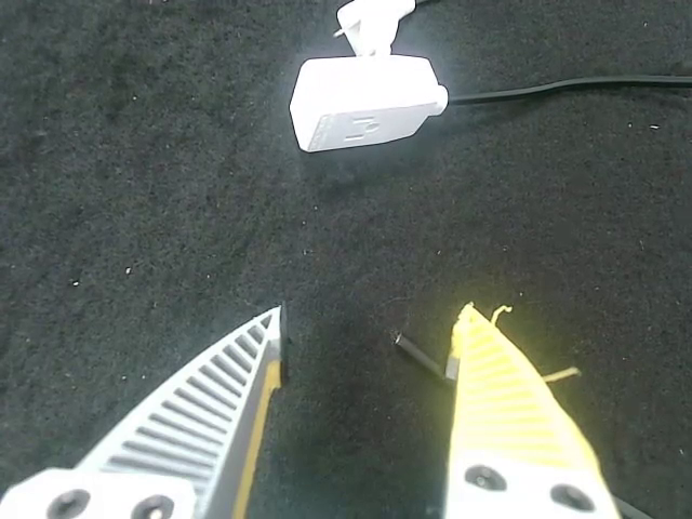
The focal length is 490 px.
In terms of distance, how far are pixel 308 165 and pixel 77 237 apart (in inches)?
3.45

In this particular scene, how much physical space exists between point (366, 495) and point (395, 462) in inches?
0.56

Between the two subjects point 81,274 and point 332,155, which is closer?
point 81,274

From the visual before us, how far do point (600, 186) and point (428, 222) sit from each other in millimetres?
83

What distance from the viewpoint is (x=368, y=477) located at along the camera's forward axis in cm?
16.3

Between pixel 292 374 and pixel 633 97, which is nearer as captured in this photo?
pixel 292 374

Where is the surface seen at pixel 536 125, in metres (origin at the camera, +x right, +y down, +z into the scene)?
(0.091, -0.056, 0.221)

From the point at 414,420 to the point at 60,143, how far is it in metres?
0.163

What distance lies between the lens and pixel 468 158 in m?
0.209

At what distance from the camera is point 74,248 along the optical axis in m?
0.171

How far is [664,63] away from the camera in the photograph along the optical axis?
0.246 meters

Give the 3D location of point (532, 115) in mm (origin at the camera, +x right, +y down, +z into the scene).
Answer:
(90, -62, 223)

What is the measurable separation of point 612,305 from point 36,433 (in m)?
0.212

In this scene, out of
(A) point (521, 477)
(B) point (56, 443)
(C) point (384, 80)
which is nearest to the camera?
(A) point (521, 477)

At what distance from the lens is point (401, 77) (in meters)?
0.178

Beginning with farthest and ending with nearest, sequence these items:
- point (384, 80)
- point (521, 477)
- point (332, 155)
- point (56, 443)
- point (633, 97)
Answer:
point (633, 97) → point (332, 155) → point (384, 80) → point (56, 443) → point (521, 477)

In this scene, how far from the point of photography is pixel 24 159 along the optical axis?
178 millimetres

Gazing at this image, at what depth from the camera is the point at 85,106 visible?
188mm

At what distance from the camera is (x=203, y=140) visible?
0.191m

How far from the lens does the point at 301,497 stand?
0.519 feet

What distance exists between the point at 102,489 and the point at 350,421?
0.110 meters

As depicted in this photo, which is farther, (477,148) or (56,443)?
(477,148)

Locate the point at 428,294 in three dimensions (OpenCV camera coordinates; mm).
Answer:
(36, 16, 187)
